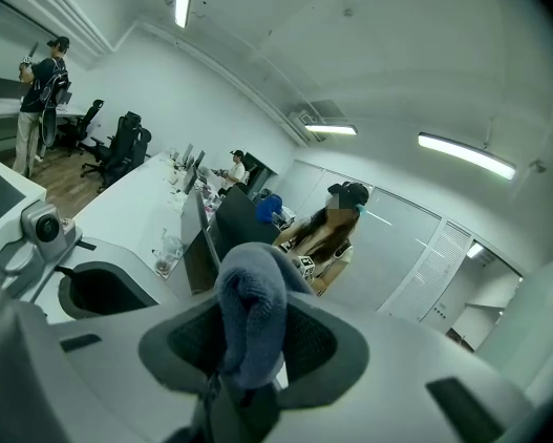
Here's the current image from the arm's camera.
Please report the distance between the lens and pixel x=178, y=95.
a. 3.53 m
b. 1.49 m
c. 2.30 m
c.

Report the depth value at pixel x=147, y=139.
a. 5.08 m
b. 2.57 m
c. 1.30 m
c.

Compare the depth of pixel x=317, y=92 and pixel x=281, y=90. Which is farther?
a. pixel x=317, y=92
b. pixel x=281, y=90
b.

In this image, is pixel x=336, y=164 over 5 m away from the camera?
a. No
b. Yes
a.

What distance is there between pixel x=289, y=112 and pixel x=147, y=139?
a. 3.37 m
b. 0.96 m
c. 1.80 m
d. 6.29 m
a.

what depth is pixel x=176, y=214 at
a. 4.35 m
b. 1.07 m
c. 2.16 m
b.

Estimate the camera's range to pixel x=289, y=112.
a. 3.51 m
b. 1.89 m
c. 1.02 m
a.

